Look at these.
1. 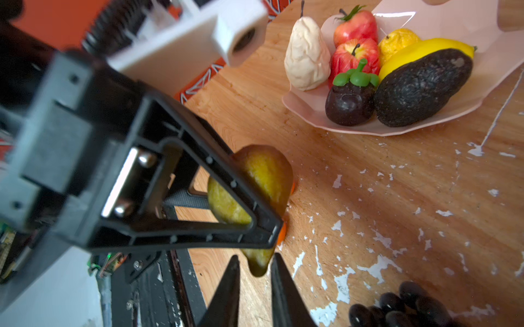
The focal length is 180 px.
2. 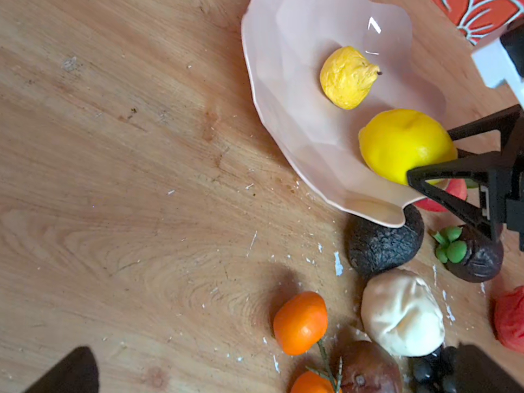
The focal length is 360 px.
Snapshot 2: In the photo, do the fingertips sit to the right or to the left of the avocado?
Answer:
Left.
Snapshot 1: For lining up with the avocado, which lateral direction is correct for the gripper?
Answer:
Right.
